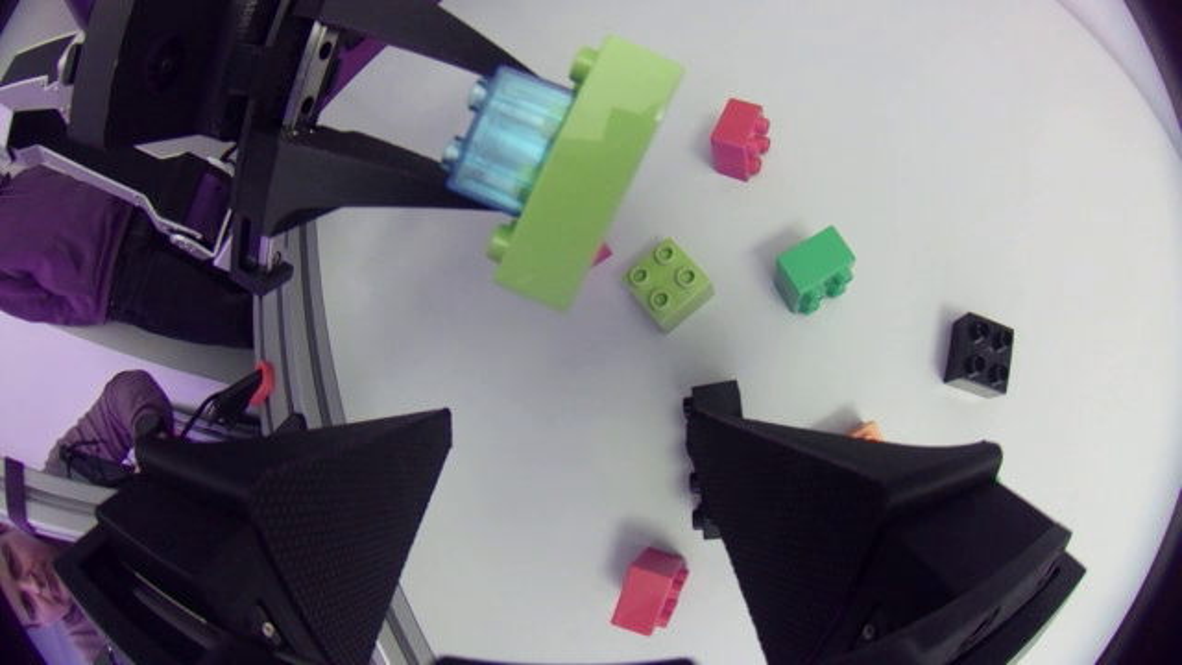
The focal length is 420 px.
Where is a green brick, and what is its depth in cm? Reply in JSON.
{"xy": [671, 287], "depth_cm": 19.0}
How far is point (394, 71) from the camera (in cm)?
43.1
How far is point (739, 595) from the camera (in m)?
0.15
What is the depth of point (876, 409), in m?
0.15
